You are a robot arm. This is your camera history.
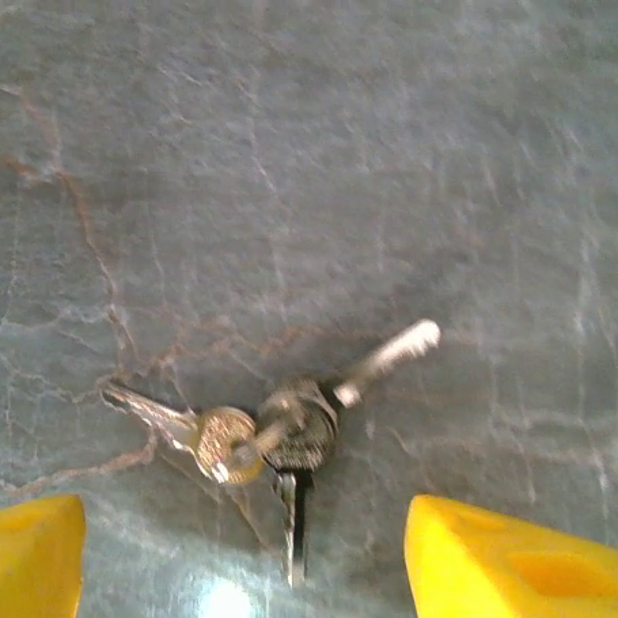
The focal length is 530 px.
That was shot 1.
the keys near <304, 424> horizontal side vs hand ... right
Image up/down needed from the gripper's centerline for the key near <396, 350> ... up
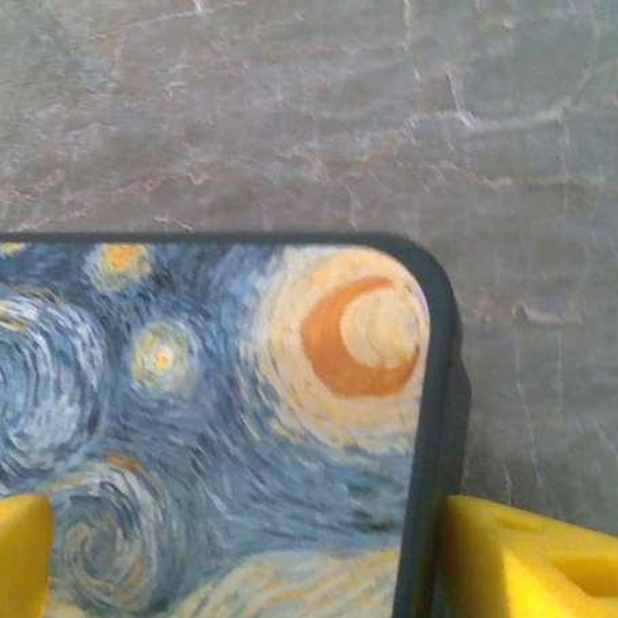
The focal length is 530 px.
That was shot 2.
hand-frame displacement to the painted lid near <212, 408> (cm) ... 0.6 left, 1.8 up, 0.8 forward
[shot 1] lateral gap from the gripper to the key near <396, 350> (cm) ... 2.9 right
